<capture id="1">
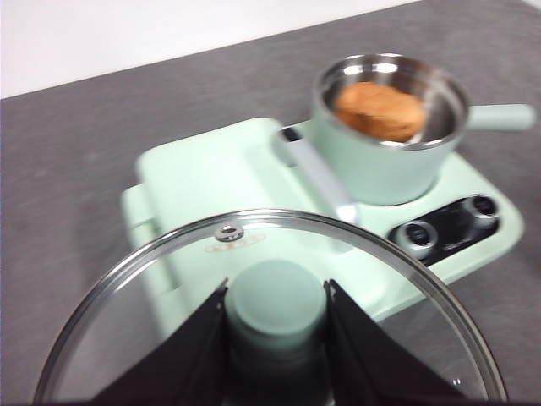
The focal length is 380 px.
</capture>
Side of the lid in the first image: left.
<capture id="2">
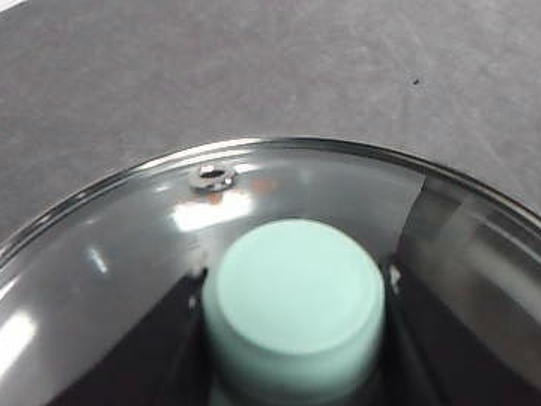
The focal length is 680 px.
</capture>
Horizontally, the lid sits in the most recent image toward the right.
